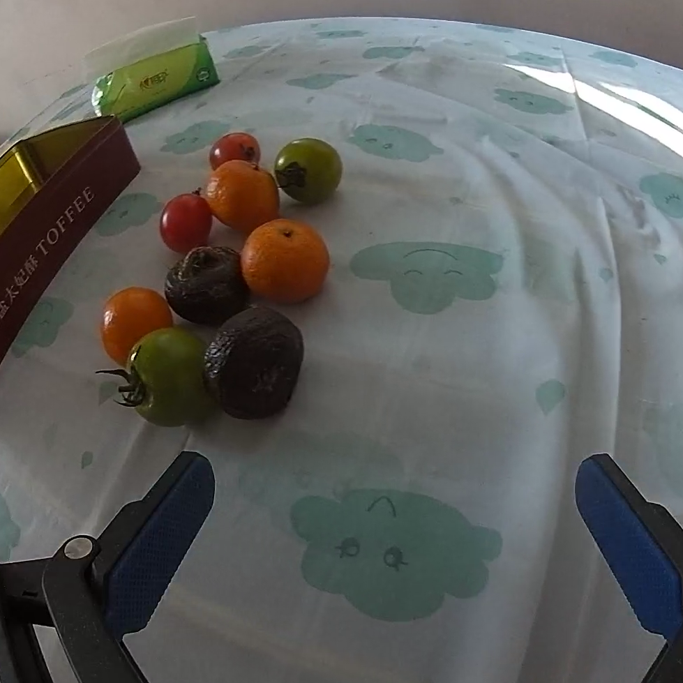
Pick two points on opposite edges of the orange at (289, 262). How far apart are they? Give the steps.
Actual size ≈ 3.6 cm
Edges: (244, 247), (326, 274)
Apparent size = sqrt((326 - 244)^2 + (274 - 247)^2) = 86 px
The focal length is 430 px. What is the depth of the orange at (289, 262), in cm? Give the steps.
Depth = focal length * actual size / apparent size = 430 * 3.6 / 86 = 18.0 cm
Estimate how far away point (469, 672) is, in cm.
9.9
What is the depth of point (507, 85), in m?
0.326
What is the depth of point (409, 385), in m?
0.160
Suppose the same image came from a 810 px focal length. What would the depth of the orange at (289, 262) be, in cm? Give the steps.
Depth = focal length * actual size / apparent size = 810 * 3.6 / 86 = 33.9 cm
